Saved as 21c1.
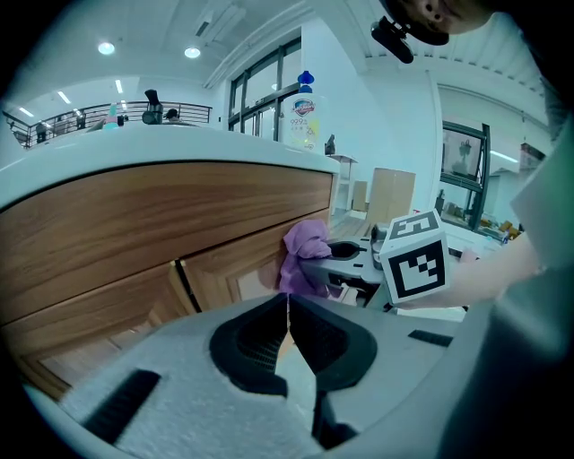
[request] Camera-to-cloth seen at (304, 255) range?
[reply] 7.6 in
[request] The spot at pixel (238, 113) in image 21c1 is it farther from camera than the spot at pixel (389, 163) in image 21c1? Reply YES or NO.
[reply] YES
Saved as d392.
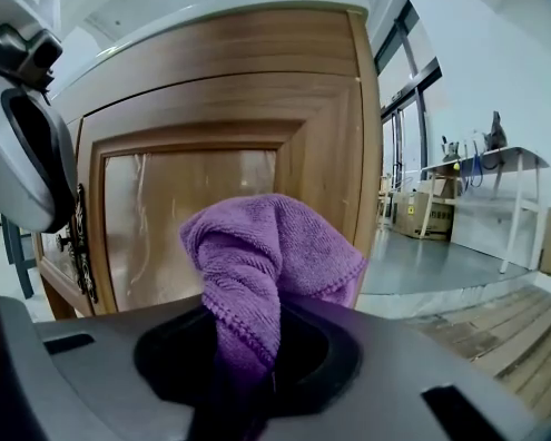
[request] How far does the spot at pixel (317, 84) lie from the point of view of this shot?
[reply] 3.4 in
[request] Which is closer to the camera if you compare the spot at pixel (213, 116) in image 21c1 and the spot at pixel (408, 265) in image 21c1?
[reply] the spot at pixel (408, 265) in image 21c1
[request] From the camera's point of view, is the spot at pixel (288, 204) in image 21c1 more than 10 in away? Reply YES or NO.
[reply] NO
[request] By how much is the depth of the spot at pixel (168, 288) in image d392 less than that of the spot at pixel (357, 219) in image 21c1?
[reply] 72.8 in
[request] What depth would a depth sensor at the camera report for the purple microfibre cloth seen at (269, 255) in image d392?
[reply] 3.5 in
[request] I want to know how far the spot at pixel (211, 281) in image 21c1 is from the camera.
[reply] 4.6 in
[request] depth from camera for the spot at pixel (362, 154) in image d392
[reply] 3.5 in
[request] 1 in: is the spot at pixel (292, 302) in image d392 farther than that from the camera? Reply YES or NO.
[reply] YES
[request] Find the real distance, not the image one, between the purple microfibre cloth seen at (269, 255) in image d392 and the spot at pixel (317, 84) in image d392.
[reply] 4.2 in
